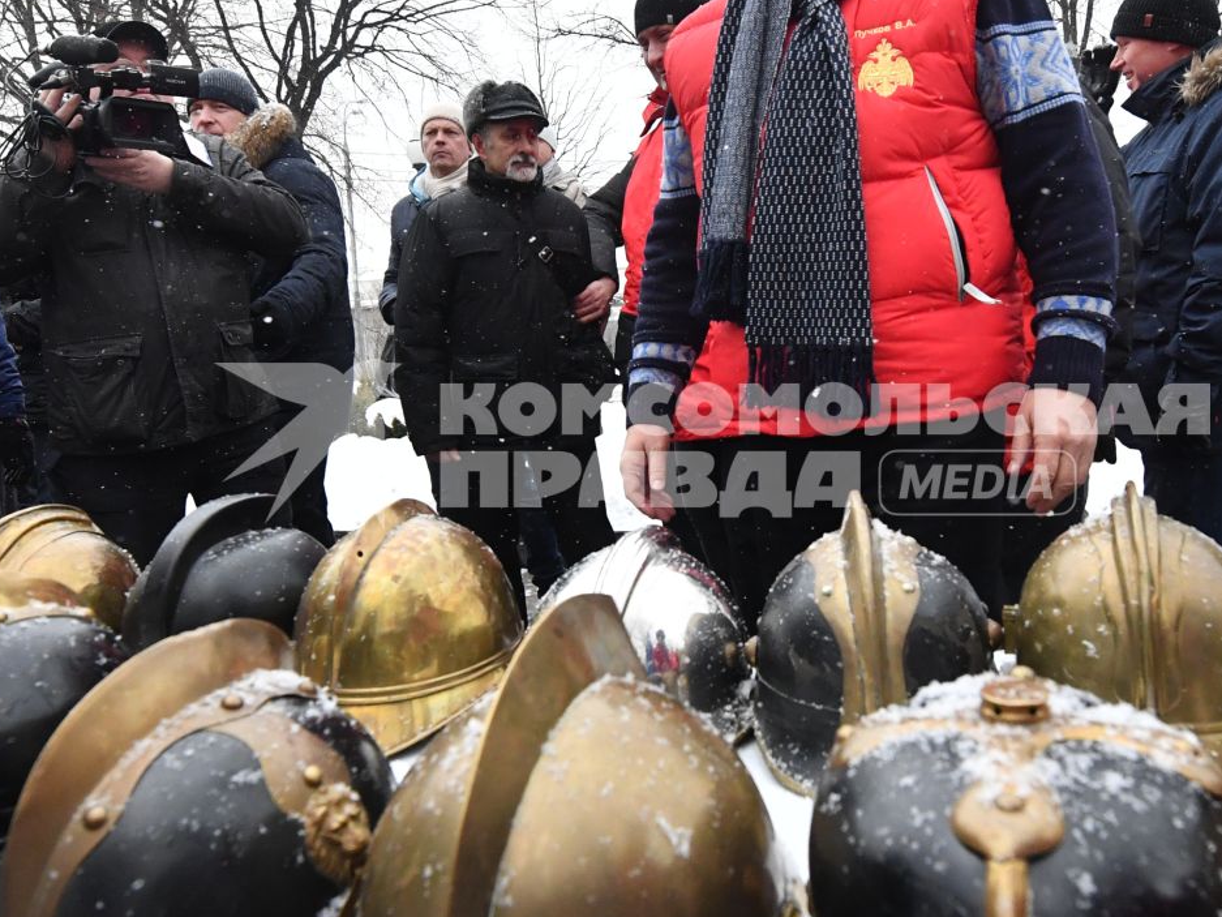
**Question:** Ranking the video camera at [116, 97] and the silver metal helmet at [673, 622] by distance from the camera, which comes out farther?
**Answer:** video camera

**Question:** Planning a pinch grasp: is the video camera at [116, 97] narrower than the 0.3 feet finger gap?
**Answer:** No

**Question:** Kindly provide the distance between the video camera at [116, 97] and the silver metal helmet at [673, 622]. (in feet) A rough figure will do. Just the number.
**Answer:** 5

